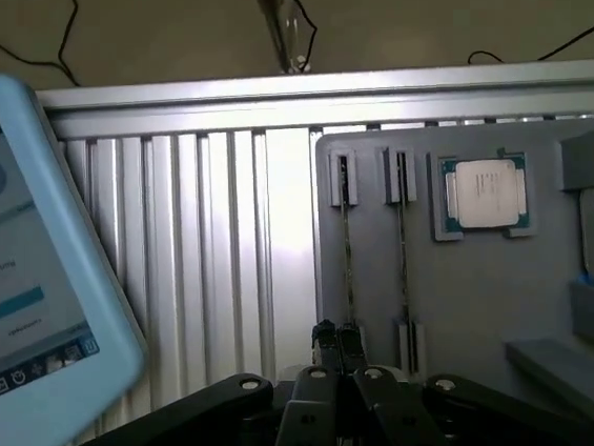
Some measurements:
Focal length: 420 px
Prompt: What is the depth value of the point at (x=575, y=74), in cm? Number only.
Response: 28

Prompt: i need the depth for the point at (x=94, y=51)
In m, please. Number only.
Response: 1.19

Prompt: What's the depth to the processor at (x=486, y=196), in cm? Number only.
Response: 26

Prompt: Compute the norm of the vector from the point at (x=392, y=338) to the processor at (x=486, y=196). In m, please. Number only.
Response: 0.11

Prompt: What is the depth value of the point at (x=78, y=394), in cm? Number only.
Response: 25

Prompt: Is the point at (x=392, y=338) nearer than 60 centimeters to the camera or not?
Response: Yes.

